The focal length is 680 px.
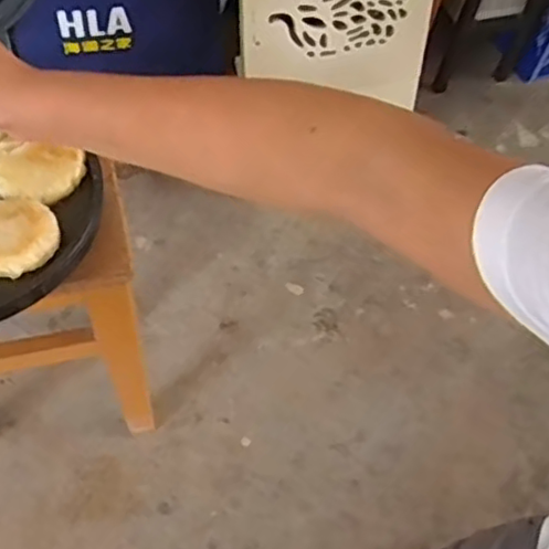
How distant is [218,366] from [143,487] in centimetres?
20.7

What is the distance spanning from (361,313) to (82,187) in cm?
60.4

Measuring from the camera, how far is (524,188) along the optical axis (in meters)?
0.320

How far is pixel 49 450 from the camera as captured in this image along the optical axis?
923mm

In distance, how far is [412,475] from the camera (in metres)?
0.955

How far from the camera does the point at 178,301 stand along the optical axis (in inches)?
42.31

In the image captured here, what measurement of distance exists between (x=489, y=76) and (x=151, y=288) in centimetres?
84.5

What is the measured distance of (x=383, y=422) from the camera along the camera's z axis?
3.239ft

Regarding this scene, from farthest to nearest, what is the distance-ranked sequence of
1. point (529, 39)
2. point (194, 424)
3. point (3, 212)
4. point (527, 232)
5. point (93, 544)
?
1. point (529, 39)
2. point (194, 424)
3. point (93, 544)
4. point (3, 212)
5. point (527, 232)

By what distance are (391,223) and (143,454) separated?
668 millimetres

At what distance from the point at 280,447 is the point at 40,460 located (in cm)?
33.3

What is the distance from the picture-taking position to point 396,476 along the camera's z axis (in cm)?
94.9

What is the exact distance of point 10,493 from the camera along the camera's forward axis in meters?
0.883

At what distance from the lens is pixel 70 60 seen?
101.0 cm

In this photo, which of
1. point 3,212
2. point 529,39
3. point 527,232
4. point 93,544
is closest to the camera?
point 527,232

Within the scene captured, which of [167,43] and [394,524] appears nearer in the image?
[394,524]

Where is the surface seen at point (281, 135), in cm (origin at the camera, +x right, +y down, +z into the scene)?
(0.3, -7.7, 37.9)

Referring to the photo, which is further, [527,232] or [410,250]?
[410,250]

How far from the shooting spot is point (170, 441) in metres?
0.949

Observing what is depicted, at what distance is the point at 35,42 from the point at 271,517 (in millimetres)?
746

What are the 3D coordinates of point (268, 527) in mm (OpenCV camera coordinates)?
(-8, 336, 898)

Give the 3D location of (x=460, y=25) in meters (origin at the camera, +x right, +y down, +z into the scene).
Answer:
(0.346, -0.466, 1.313)

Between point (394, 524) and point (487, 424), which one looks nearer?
point (394, 524)
